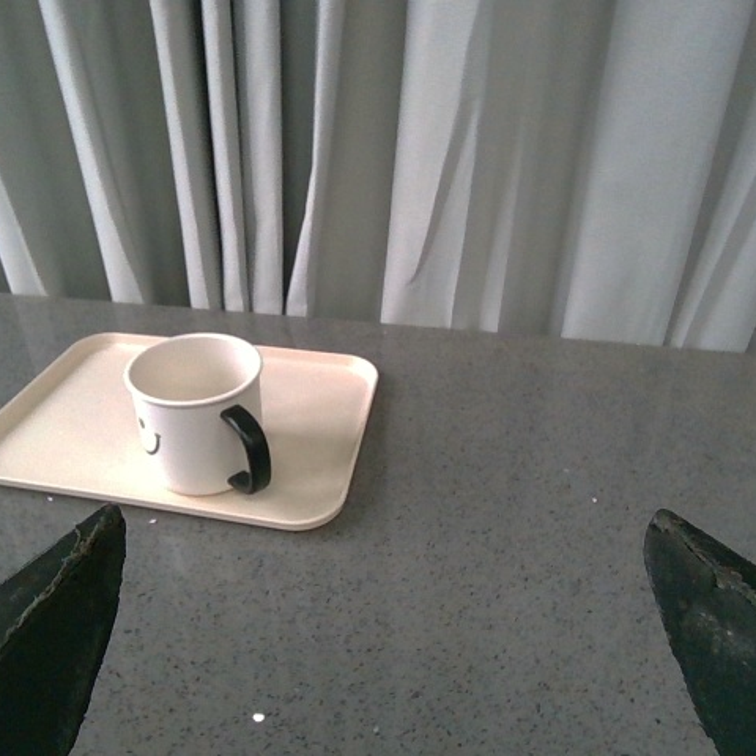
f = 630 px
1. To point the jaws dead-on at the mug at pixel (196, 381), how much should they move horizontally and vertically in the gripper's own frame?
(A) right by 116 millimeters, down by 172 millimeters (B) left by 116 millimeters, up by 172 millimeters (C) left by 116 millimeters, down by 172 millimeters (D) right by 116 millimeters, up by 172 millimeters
(C) left by 116 millimeters, down by 172 millimeters
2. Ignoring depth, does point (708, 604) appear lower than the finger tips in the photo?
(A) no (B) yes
(B) yes
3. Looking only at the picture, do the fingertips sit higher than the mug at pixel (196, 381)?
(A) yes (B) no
(B) no
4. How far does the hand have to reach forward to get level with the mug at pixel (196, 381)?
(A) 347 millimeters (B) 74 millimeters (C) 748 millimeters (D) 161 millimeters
(A) 347 millimeters
